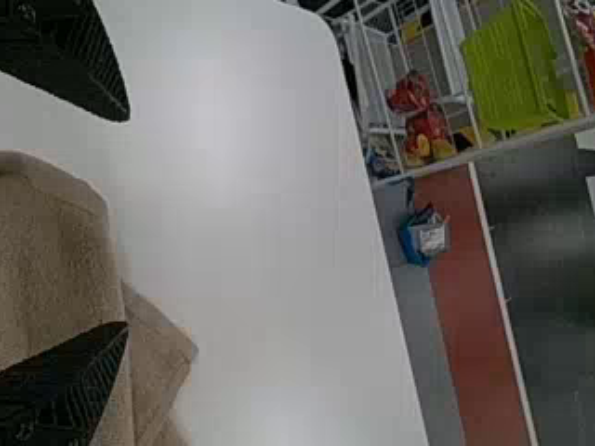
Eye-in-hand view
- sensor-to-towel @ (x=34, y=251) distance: 0.8ft
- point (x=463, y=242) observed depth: 8.3ft
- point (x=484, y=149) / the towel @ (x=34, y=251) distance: 4.0ft
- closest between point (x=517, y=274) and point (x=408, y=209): point (x=408, y=209)
